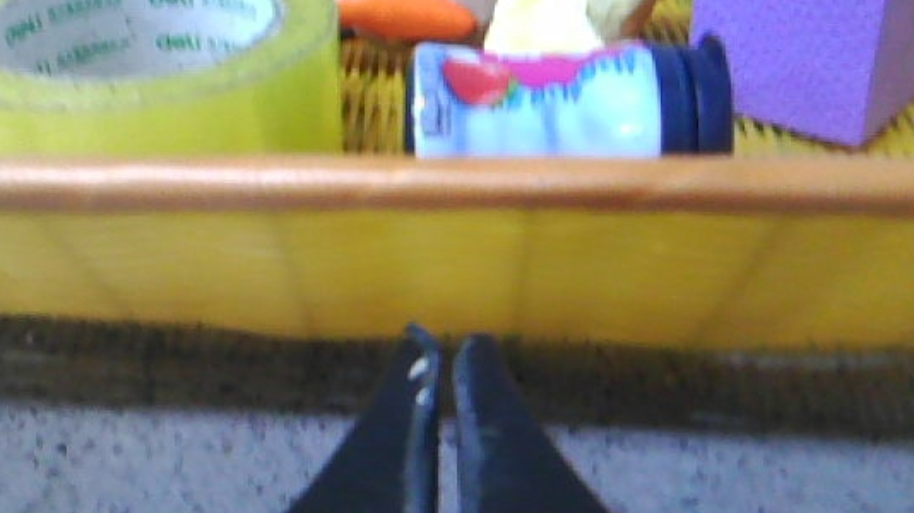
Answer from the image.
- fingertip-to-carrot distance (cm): 21.4
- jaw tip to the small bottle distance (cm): 10.7
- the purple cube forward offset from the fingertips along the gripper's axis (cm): 15.2
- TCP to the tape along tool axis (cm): 17.5
